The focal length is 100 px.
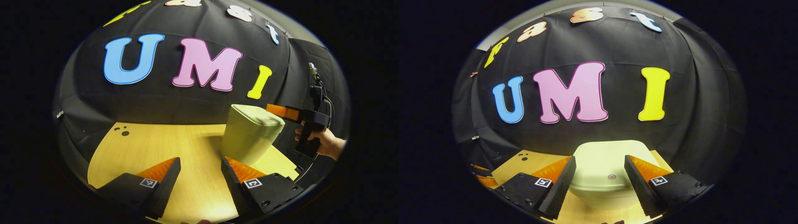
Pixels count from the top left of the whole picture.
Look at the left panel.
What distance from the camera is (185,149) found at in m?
0.492

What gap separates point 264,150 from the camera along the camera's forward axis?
365 millimetres

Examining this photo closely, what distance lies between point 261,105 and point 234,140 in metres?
0.581

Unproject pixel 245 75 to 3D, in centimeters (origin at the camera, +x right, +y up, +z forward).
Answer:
(29.3, 28.7, 55.0)

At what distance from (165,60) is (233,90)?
0.445 metres

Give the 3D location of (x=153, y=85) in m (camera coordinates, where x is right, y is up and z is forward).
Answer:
(-0.234, 0.169, 0.451)

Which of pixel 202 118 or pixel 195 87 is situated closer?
pixel 195 87

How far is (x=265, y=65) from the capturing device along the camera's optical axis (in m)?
0.537

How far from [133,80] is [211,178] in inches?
24.70

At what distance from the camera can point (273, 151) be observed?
0.522m

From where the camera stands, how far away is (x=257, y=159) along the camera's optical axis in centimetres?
39.7

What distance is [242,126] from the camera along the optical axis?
33.7 centimetres

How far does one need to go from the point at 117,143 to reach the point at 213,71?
702 mm

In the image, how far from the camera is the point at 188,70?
445mm

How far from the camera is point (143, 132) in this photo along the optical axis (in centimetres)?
55.1

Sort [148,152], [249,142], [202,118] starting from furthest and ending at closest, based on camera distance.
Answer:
[202,118]
[148,152]
[249,142]

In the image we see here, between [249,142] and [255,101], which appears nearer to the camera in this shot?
[249,142]
